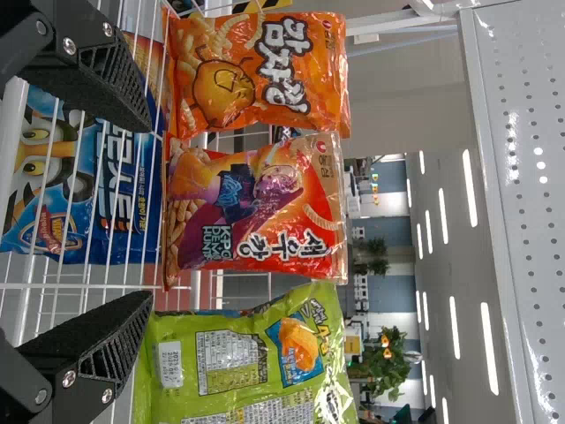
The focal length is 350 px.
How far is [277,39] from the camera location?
405 mm

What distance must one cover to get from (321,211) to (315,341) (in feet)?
0.45

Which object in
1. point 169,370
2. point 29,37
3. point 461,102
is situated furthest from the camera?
point 461,102

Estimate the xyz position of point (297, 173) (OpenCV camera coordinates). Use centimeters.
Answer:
(1.2, -3.8, 36.7)

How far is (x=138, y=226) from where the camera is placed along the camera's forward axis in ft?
1.31

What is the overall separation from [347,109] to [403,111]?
1.46m

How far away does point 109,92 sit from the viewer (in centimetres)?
12.7

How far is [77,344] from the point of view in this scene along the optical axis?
0.369 feet

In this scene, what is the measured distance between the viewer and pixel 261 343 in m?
0.34

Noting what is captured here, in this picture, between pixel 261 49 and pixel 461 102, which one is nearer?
pixel 261 49

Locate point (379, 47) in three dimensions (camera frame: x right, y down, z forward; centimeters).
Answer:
(41.4, -72.9, 154.5)

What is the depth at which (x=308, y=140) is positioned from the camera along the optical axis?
1.264 ft

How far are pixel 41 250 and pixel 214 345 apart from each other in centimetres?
21.9

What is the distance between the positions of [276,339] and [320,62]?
1.052ft

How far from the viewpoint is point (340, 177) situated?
38.8cm

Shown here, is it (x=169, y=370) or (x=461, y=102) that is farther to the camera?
(x=461, y=102)

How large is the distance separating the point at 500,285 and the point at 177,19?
0.46 metres

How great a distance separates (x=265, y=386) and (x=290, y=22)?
40.5 centimetres

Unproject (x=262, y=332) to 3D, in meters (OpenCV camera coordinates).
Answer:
(-0.024, 0.124, 0.349)

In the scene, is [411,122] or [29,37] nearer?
[29,37]

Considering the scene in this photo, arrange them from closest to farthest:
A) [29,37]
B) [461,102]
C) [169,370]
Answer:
[29,37]
[169,370]
[461,102]

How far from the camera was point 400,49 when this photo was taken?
1.54 metres

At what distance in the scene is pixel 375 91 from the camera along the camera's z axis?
162.2cm
